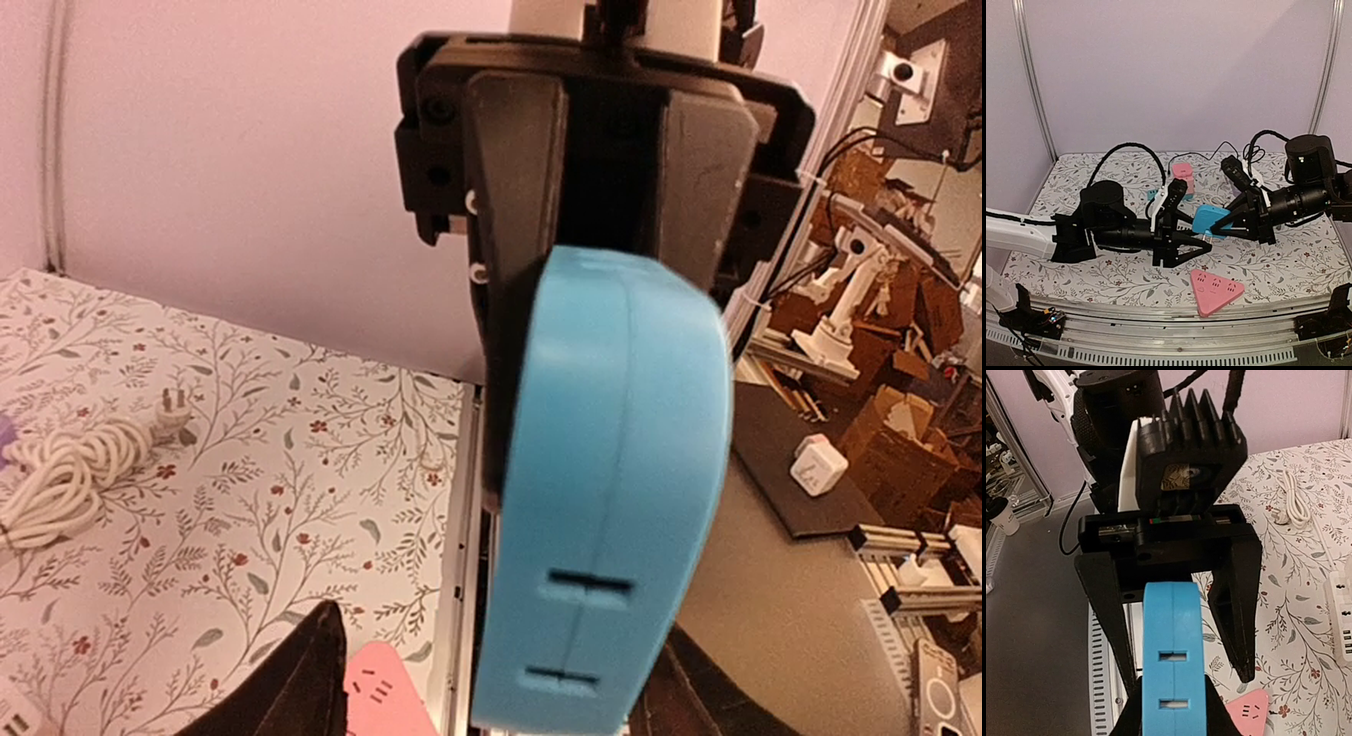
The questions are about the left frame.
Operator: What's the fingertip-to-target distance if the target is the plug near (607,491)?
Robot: 71 millimeters
